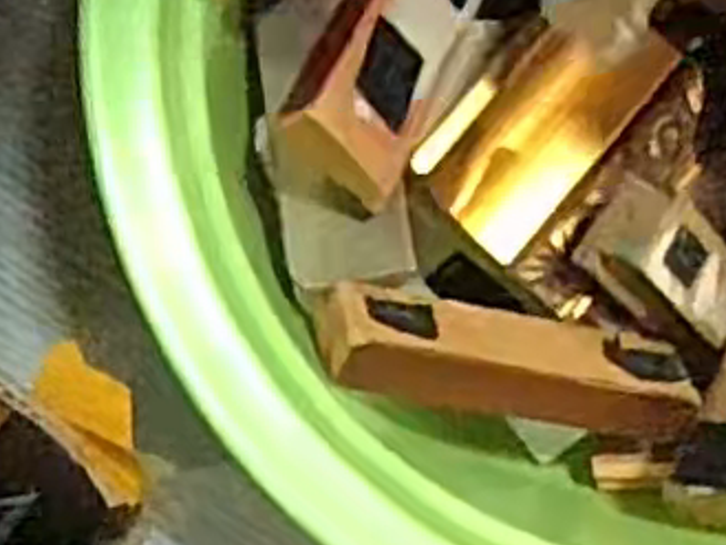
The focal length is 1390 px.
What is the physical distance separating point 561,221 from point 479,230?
0.030 metres

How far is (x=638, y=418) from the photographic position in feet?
1.657

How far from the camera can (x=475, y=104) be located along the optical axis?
0.478 metres

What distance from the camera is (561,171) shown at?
495mm

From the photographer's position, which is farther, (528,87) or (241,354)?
(528,87)

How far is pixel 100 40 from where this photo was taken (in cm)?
41.4

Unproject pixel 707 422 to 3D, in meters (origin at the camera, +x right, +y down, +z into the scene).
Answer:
(0.119, 0.052, 0.481)

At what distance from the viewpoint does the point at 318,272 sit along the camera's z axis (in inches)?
18.34

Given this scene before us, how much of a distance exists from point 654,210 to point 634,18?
0.223 feet

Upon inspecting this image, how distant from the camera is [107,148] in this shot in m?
0.412

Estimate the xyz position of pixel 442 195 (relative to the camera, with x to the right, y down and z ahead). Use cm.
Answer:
(2.7, -2.6, 47.8)

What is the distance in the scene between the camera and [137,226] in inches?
16.20

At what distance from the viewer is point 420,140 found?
47.0 cm

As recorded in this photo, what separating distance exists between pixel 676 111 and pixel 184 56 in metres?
0.181

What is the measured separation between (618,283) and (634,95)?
79 mm

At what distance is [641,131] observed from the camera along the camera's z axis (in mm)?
502

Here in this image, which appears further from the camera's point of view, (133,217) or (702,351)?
(702,351)

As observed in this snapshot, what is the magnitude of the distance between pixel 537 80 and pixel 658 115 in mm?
50

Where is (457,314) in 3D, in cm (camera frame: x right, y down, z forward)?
(3.3, 1.4, 47.7)

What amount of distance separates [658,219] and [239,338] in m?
0.141

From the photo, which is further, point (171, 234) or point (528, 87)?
point (528, 87)
